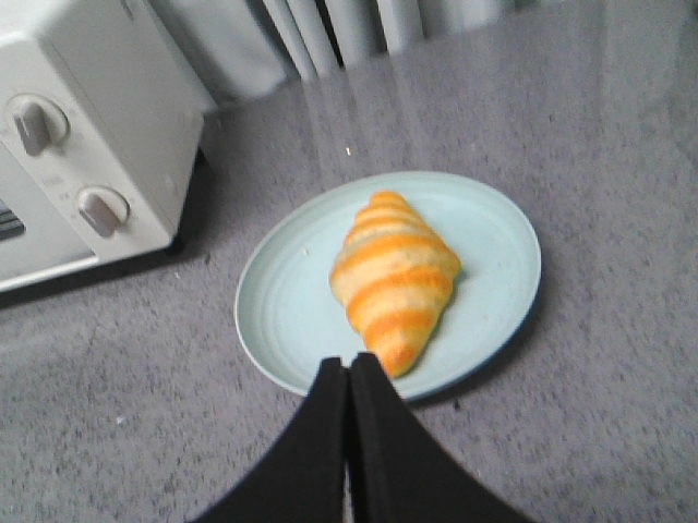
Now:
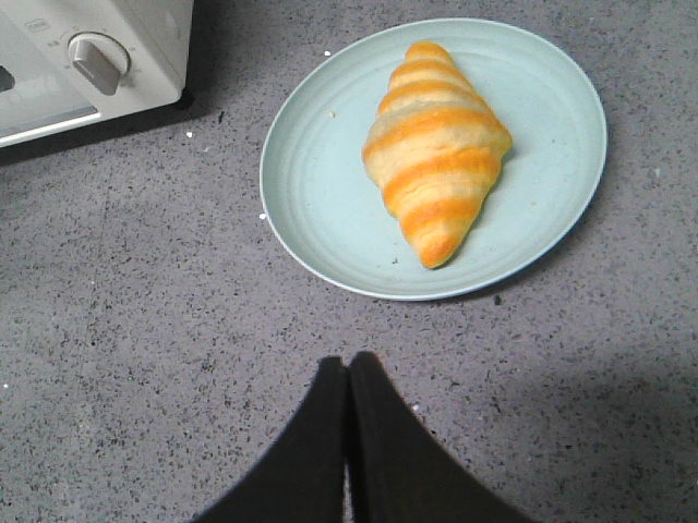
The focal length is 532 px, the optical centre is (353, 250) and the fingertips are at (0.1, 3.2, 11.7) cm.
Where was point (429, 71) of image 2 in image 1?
[386, 209]
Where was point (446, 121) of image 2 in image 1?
[398, 244]
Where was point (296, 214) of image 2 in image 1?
[268, 335]
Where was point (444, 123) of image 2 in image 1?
[396, 246]
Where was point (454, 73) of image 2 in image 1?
[409, 212]
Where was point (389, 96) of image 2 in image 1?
[352, 230]
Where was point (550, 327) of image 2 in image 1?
[507, 429]
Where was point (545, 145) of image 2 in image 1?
[493, 269]
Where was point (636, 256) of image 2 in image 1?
[582, 359]
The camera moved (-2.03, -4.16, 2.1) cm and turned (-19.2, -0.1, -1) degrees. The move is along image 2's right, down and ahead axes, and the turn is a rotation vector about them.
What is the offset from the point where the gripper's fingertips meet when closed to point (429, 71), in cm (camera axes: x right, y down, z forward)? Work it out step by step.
Match in image 1: (386, 209)
Lens distortion: small
Corrected for the turn = (386, 209) rotated by (19.2, 0.1, 1) degrees = (392, 18)
Parallax in y = 18 − 71 = -53 px
Pixels from centre = 18 − 250 = -232 px
Depth = (focal length × move down − pixels from centre × move ahead) ÷ parallax = (532 × (-4.16) − (-232) × 2.1) ÷ (-53) = (-2213.12 − (-487.2)) ÷ (-53) = -1725.92 ÷ (-53) = 32.6 cm
Right of the camera = (x − centre x) × depth ÷ focal length = (429 − 353) × 32.6 ÷ 532 = 4.7 cm
Down from the camera = (y − centre y) × depth ÷ focal length = (71 − 250) × 32.6 ÷ 532 = -11.0 cm
From the fingertips = (right, down, depth) − fingertips = (4.7, -11.0, 32.6) − (0.1, 3.2, 11.7) = (4.6, -14.2, 20.9) cm
Between the fingers? no
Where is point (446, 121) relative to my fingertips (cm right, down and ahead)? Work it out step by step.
Match in image 1: (398, 244)
Lens distortion: small
Corrected for the turn = (398, 244) rotated by (19.2, 0.1, 1) degrees = (404, 59)
Parallax in y = 59 − 121 = -62 px
Pixels from centre = 59 − 250 = -191 px
Depth = (focal length × move down − pixels from centre × move ahead) ÷ parallax = (532 × (-4.16) − (-191) × 2.1) ÷ (-62) = (-2213.12 − (-401.1)) ÷ (-62) = -1812.02 ÷ (-62) = 29.2 cm
Right of the camera = (x − centre x) × depth ÷ focal length = (446 − 353) × 29.2 ÷ 532 = 5.1 cm
Down from the camera = (y − centre y) × depth ÷ focal length = (121 − 250) × 29.2 ÷ 532 = -7.1 cm
From the fingertips = (right, down, depth) − fingertips = (5.1, -7.1, 29.2) − (0.1, 3.2, 11.7) = (5.0, -10.3, 17.5) cm
Between the fingers? no
